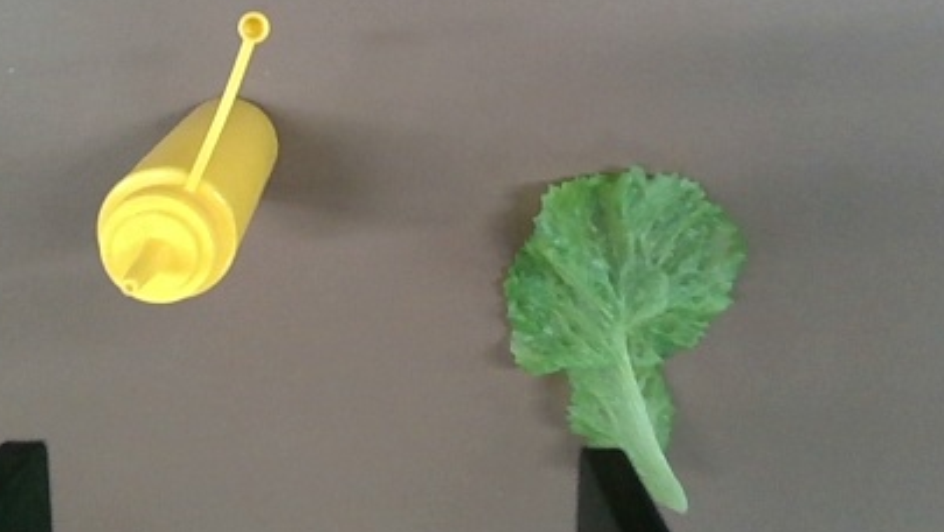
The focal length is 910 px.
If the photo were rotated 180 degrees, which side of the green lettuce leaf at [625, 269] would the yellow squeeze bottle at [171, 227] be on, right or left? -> right
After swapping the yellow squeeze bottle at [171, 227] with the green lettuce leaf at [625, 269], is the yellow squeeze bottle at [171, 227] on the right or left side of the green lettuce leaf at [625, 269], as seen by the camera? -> right
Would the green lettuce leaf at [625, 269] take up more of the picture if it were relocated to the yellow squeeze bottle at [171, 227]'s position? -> yes
